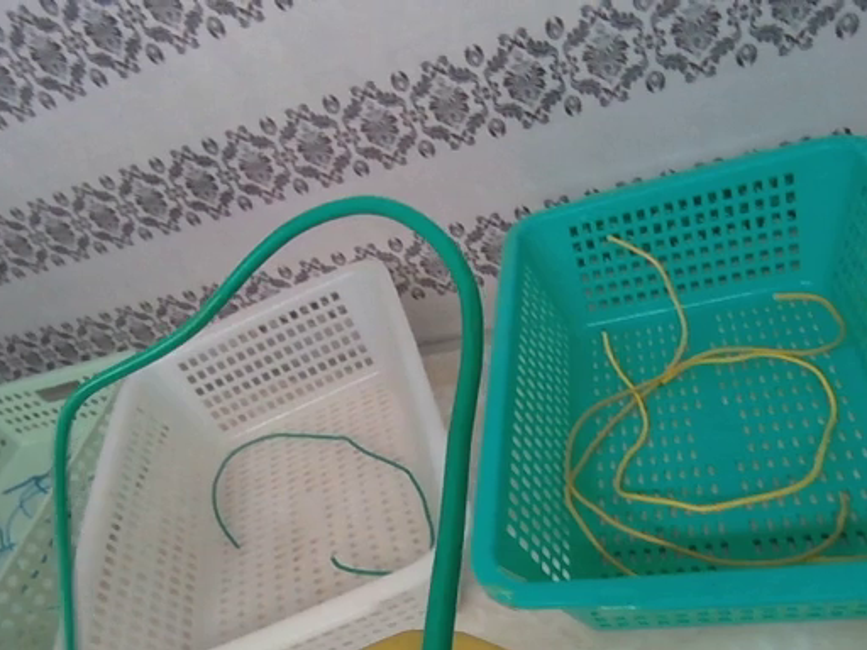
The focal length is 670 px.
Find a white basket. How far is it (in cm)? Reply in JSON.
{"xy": [195, 625], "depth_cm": 49.0}
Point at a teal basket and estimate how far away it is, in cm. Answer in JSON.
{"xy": [823, 219], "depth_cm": 47.4}
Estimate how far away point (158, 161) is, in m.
0.58
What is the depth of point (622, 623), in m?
0.37
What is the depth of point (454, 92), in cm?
50.0
